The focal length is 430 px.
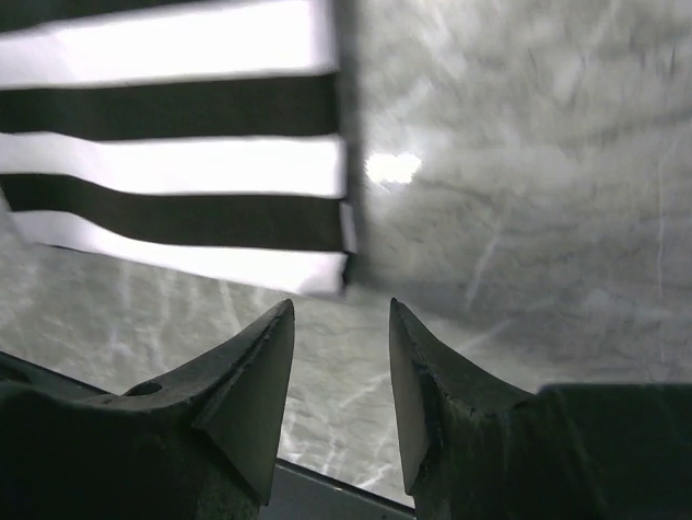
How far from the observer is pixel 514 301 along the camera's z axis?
0.454ft

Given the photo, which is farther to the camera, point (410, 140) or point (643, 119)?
point (410, 140)

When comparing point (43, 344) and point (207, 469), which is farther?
point (43, 344)

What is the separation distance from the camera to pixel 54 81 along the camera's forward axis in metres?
0.162

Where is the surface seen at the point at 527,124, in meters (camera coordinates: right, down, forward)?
(0.049, -0.037, 0.114)

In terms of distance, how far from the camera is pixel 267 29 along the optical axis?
0.120 metres

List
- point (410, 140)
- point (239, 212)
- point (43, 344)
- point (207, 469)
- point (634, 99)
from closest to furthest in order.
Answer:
point (207, 469) < point (634, 99) < point (410, 140) < point (239, 212) < point (43, 344)

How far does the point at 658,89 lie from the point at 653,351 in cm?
7.5

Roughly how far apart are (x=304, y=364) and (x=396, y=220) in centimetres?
8.8

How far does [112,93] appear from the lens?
15.1 cm

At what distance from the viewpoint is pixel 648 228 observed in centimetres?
11.2

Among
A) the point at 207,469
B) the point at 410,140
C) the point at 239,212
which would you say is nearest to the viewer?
the point at 207,469

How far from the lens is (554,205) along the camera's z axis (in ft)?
0.394

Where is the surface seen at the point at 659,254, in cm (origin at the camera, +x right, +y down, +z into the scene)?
(8.5, -0.1, 11.4)

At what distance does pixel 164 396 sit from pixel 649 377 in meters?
0.137

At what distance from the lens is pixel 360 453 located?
0.209 meters

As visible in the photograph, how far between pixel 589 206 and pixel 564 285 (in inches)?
1.01

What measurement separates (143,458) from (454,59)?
0.115 meters

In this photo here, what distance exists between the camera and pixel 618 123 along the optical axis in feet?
0.345

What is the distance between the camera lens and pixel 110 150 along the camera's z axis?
0.163 metres

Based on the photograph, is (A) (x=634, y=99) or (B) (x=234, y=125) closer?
(A) (x=634, y=99)

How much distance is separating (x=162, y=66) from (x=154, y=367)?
18.5 cm

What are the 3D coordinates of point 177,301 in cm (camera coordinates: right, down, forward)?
(-8.6, 2.1, 22.0)
